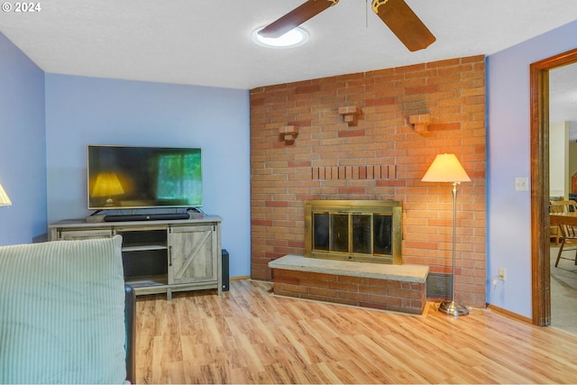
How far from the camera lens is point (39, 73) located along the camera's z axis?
10.6ft

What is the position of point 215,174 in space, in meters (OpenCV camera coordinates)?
(-0.84, -0.21, 3.95)

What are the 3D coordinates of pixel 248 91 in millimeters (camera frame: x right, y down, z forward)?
(-464, -1168, 4012)

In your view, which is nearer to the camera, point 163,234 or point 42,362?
point 42,362

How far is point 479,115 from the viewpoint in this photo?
3018 mm

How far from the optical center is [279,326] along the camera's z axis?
106 inches

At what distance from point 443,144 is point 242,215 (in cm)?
225

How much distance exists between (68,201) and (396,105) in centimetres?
336

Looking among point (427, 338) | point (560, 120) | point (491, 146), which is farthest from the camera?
point (560, 120)

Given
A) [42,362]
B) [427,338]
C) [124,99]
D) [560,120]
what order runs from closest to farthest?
1. [42,362]
2. [427,338]
3. [124,99]
4. [560,120]

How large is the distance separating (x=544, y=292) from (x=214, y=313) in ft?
8.67

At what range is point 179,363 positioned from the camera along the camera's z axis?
2.13 m

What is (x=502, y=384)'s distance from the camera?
6.09 feet

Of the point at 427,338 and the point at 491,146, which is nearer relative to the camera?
the point at 427,338

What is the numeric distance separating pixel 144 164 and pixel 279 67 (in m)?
1.62

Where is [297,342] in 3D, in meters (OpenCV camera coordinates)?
(0.06, 1.04, 2.41)

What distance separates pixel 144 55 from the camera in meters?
2.95

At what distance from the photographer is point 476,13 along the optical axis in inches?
88.3

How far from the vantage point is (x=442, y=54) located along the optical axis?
9.75 feet

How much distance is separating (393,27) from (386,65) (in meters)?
1.55

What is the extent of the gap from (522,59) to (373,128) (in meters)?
1.28

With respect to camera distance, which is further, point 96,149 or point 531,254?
point 96,149

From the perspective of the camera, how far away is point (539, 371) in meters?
1.99
